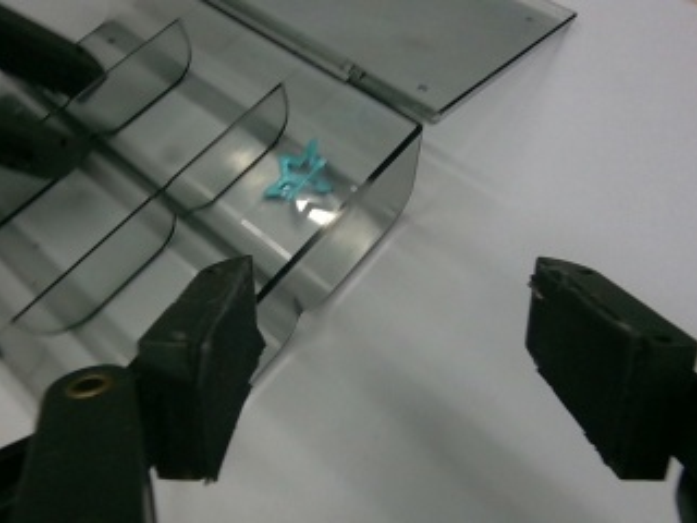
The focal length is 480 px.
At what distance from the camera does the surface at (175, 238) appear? 0.177 m.
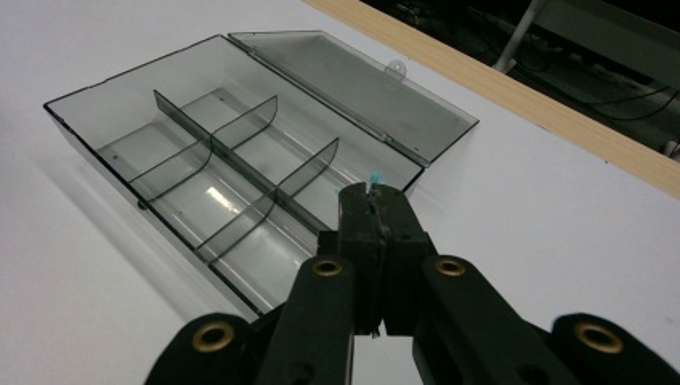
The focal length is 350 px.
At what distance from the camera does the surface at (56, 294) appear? 0.177 m.
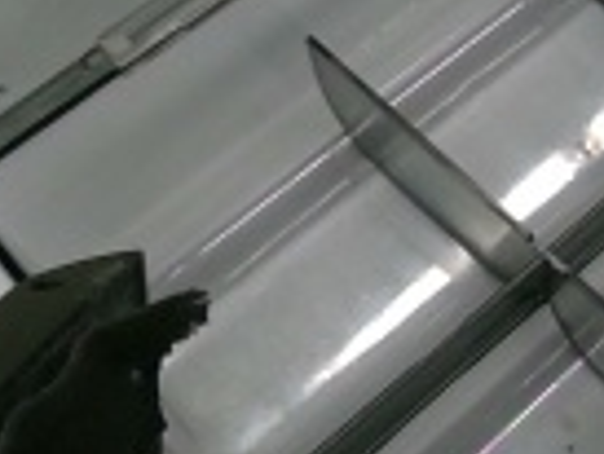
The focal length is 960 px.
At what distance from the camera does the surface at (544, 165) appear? 0.178 m.
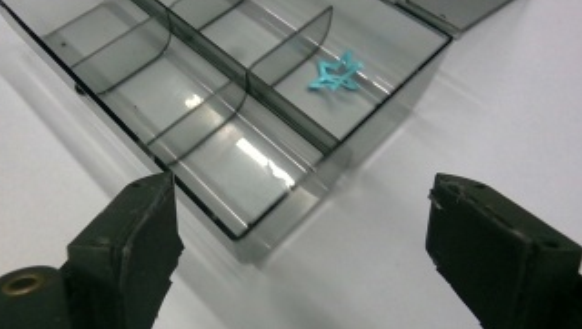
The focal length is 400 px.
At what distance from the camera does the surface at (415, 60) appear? 0.215 m.
